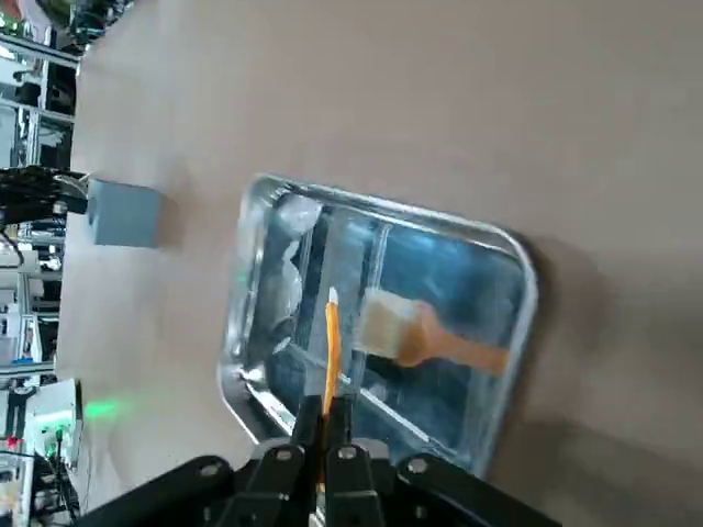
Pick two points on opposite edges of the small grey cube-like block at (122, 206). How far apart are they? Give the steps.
True span ≈ 9.0 cm
Endpoints: (118, 245), (125, 184)
Span in the image = √((125 − 118)² + (245 − 184)²) = 61 px
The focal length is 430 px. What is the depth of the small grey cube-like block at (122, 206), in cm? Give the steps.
Distance = focal length × true span / span in the image = 430 × 9.0 / 61 = 63.4 cm
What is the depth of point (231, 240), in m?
0.439
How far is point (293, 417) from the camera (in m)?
0.331
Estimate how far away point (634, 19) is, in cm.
16.2
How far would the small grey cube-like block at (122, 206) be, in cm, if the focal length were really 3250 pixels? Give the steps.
Distance = focal length × true span / span in the image = 3250 × 9.0 / 61 = 479.5 cm
